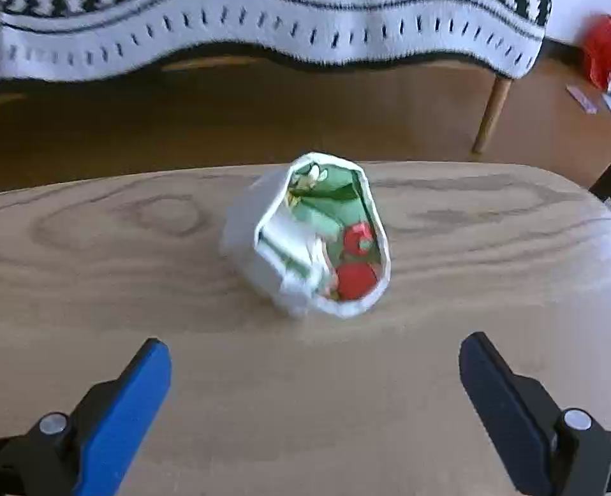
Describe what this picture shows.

A crumpled white container with a green and red printed inside lies on a wooden table between two gripper fingers, with a black and white patterned cloth in the background.

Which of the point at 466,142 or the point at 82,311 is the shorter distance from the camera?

point at 82,311

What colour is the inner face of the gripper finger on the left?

Blue

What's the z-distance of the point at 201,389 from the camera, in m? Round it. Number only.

0.16

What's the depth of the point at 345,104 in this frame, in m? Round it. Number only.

1.06

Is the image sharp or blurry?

It is somewhat soft and blurry, especially around the white object on the table.

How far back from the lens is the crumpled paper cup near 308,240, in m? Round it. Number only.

0.14

